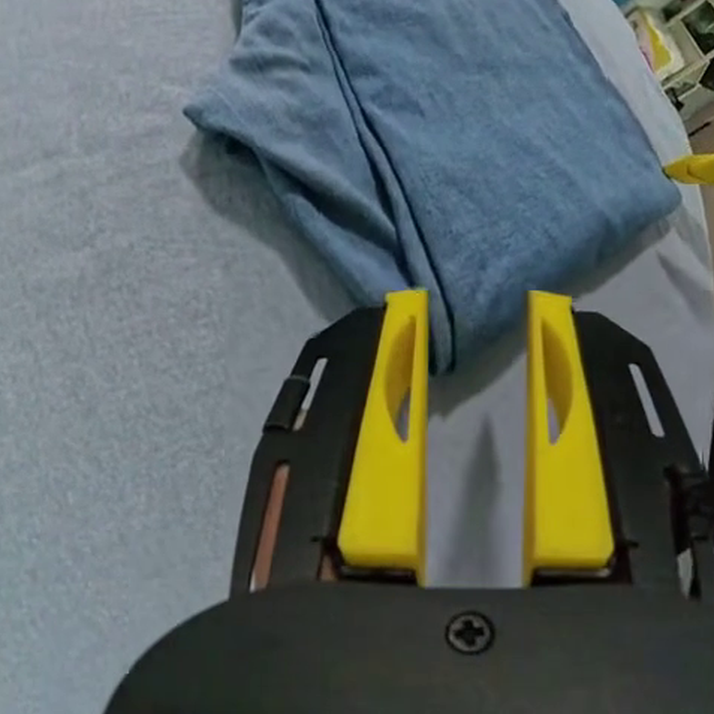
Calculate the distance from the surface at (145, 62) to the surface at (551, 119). approx 26.7 centimetres
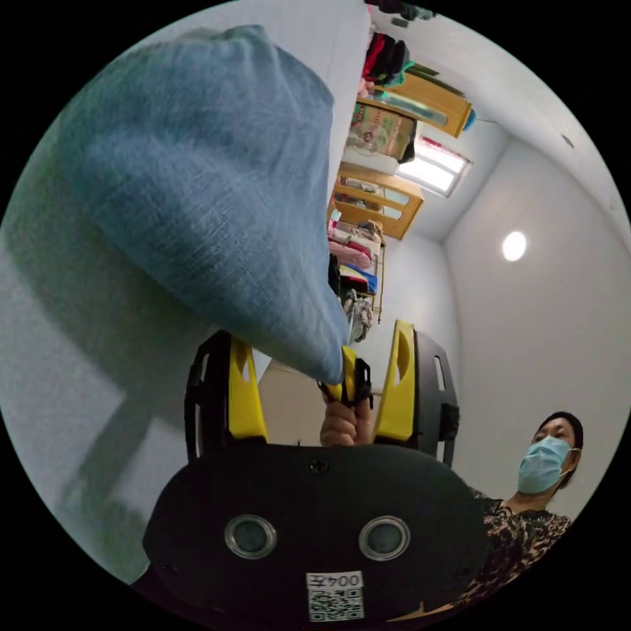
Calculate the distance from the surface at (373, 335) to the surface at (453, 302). approx 173.0 centimetres
